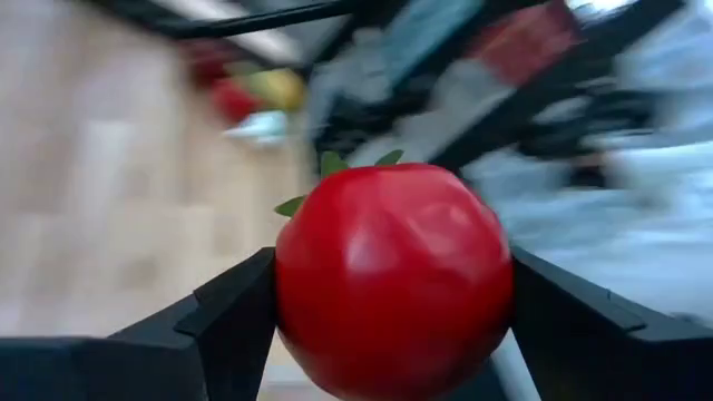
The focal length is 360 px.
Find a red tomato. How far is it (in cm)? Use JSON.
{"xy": [394, 267], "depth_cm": 7.9}
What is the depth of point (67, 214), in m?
0.372
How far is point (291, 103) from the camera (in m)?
0.672
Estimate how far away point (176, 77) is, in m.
0.559
